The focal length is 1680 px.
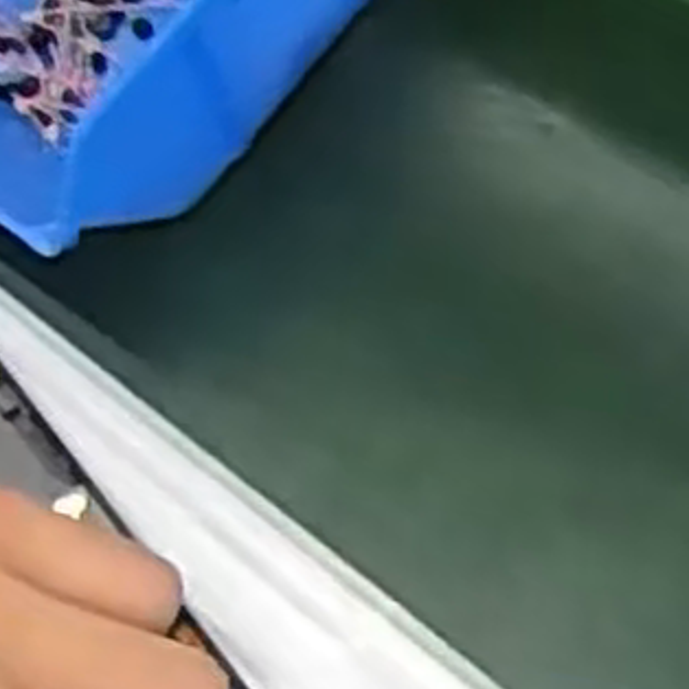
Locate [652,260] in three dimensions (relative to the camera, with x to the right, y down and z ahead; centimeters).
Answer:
(6.6, -1.8, 35.7)

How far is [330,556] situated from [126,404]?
58 mm

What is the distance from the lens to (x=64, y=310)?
37.3 centimetres

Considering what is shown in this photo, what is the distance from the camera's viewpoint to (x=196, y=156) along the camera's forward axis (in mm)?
364

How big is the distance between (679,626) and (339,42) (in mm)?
154

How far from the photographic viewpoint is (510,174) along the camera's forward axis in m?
0.37

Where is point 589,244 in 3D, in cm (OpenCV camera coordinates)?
(5.3, -2.2, 36.1)

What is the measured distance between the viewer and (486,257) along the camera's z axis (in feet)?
1.19

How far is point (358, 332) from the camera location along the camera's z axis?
0.36m

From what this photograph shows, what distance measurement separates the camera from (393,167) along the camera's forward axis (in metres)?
0.37

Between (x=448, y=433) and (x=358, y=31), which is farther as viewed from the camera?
(x=358, y=31)

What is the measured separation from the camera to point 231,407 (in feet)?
1.18

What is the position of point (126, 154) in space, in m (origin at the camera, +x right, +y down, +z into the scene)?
(-0.046, -0.040, 0.352)

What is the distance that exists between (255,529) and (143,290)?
0.209 feet

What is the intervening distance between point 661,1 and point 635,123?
0.133ft

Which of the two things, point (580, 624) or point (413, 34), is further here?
point (413, 34)

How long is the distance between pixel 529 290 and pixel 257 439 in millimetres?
66

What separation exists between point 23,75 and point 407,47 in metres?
0.09

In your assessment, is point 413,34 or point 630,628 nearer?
point 630,628

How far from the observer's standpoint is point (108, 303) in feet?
1.22

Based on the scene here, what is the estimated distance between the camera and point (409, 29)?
0.39 meters
